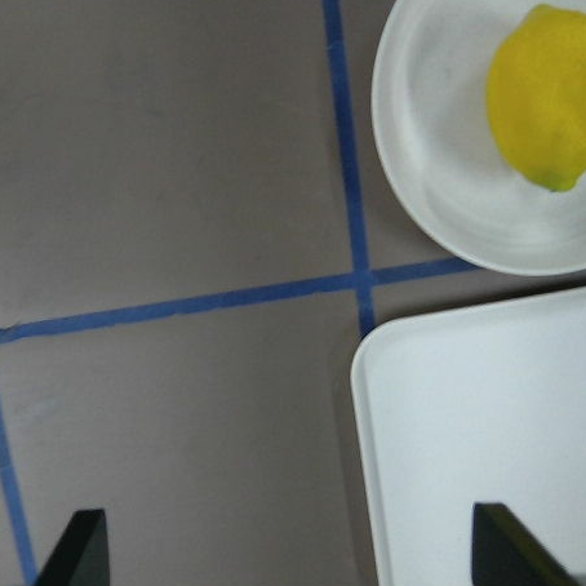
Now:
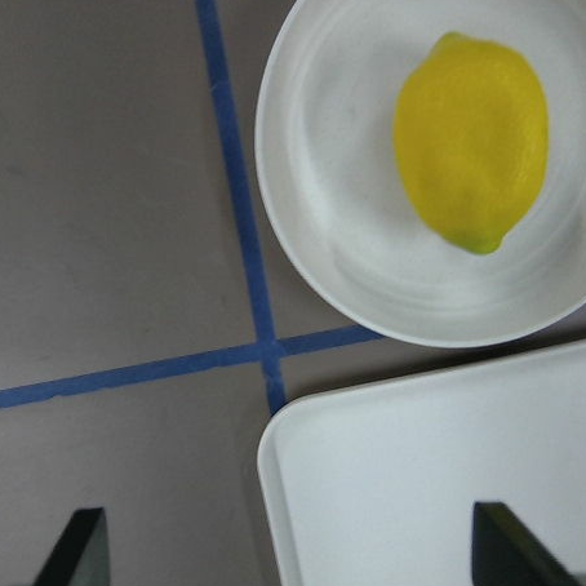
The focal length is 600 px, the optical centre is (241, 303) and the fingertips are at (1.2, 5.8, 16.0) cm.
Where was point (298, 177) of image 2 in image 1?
[400, 126]
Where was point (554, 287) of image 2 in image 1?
out of view
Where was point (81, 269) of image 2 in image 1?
[205, 201]
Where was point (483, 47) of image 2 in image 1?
[573, 14]
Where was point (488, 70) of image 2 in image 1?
[579, 32]
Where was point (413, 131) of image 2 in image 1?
[511, 82]
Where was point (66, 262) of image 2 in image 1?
[192, 195]
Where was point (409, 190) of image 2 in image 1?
[500, 136]
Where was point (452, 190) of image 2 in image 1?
[544, 130]
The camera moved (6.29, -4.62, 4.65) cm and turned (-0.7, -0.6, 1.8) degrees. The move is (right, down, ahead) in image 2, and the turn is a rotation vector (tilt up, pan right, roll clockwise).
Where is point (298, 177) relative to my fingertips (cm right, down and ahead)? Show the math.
Match in image 1: (400, 126)
Lens distortion: small
With the camera's turn undone = (400, 126) rotated by (0.7, 0.6, -1.8) degrees = (402, 112)
Shift in x = 402 − 298 = 104 px
Pixels from centre = 402 − 241 = 161 px
Depth = (focal length × move right − pixels from centre × move ahead) ÷ shift = (600 × 6.29 − 161 × 4.65) ÷ 104 = (3774 − 748.65) ÷ 104 = 3025.35 ÷ 104 = 29.1 cm
Right of the camera = (x − centre x) × depth ÷ focal length = (298 − 241) × 29.1 ÷ 600 = 2.8 cm
Down from the camera = (y − centre y) × depth ÷ focal length = (177 − 303) × 29.1 ÷ 600 = -6.1 cm
From the fingertips = (right, down, depth) − fingertips = (2.8, -6.1, 29.1) − (1.2, 5.8, 16.0) = (1.6, -11.9, 13.1) cm
Would closing now pinch that exact spot? no
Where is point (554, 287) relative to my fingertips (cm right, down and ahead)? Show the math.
Match in image 1: out of view, so can't triangulate
Estimated depth ≈ 29.5 cm
Right of the camera = (x − centre x) × depth ÷ focal length = (554 − 241) × 29.5 ÷ 600 = 15.4 cm
Down from the camera = (y − centre y) × depth ÷ focal length = (287 − 303) × 29.5 ÷ 600 = -0.8 cm
From the fingertips = (right, down, depth) − fingertips = (15.4, -0.8, 29.5) − (1.2, 5.8, 16.0) = (14.2, -6.6, 13.5) cm
Would closing now pinch that exact spot? no
